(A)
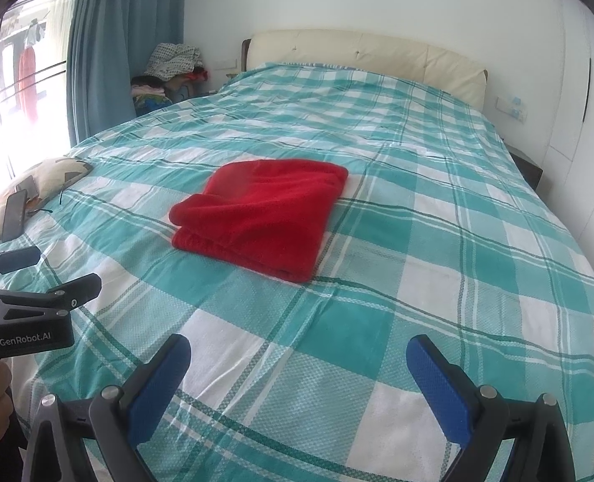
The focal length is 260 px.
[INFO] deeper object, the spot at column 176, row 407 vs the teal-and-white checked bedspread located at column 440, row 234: The teal-and-white checked bedspread located at column 440, row 234
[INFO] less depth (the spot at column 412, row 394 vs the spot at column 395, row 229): The spot at column 412, row 394
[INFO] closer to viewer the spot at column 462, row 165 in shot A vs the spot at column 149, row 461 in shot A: The spot at column 149, row 461 in shot A
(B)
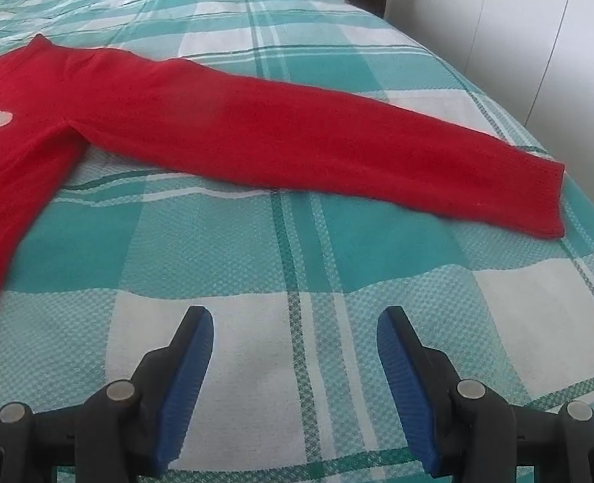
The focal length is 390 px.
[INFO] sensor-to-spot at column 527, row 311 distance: 0.167 metres
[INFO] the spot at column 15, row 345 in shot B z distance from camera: 0.131 metres
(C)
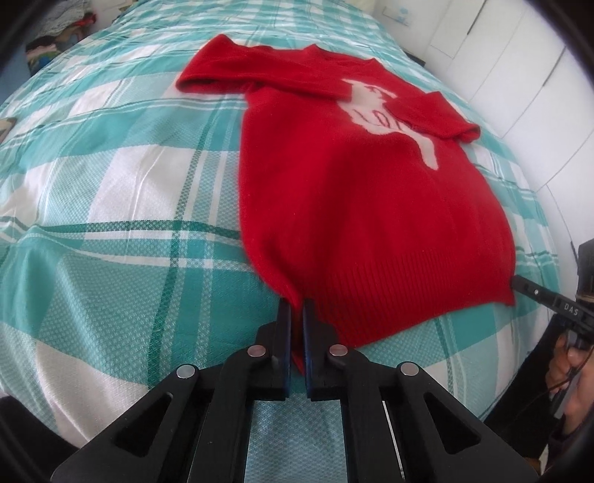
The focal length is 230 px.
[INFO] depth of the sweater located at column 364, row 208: 0.143 metres
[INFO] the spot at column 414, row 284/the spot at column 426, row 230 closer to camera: The spot at column 414, row 284
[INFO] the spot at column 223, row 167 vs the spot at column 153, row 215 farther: The spot at column 223, row 167
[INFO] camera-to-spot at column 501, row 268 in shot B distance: 0.188 metres
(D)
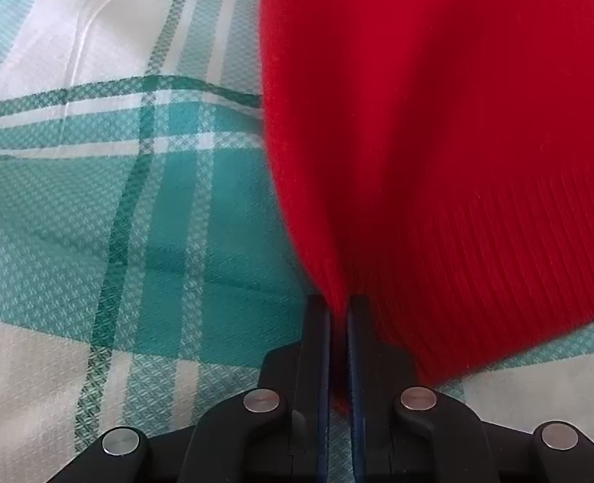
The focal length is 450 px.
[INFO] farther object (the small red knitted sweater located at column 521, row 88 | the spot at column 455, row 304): The small red knitted sweater located at column 521, row 88
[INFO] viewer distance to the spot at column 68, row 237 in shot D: 0.115 metres
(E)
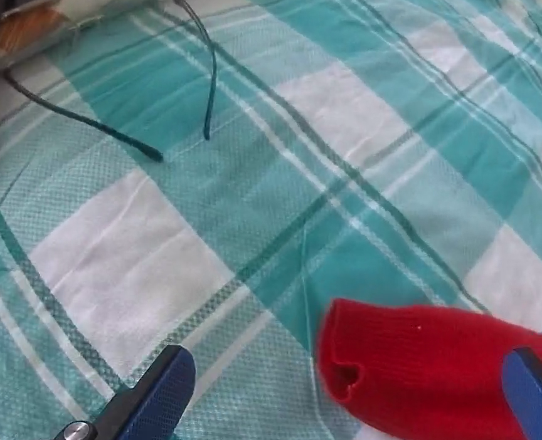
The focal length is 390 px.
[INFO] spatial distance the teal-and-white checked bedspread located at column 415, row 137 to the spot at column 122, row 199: 0.197 metres
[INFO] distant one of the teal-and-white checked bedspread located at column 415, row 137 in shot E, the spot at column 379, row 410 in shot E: The teal-and-white checked bedspread located at column 415, row 137 in shot E
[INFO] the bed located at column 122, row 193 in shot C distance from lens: 0.127 metres
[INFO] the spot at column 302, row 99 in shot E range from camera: 0.246 metres
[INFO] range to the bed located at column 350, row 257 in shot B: 0.189 metres
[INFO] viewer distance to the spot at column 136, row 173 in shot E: 0.192 metres
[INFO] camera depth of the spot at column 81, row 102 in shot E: 0.206 metres
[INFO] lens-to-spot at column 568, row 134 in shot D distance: 0.131 metres
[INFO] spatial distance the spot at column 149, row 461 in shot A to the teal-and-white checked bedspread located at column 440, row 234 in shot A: 0.416 metres
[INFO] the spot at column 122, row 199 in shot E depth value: 0.183 metres
